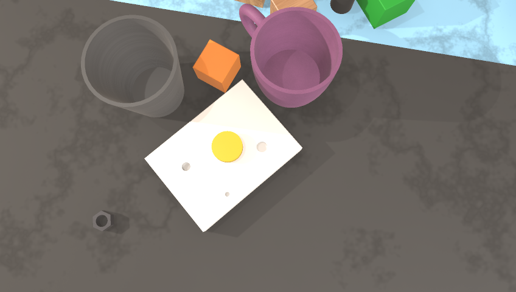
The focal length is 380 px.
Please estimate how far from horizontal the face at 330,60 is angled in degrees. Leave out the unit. 85
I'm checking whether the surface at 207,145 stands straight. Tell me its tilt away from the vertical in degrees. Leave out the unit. 90
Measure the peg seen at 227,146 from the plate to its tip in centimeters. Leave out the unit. 0.7
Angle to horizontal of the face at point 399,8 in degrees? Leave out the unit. 90
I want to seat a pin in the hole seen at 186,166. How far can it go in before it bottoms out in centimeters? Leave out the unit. 1.0
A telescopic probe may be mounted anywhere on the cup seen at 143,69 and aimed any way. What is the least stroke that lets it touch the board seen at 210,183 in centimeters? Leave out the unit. 2.0
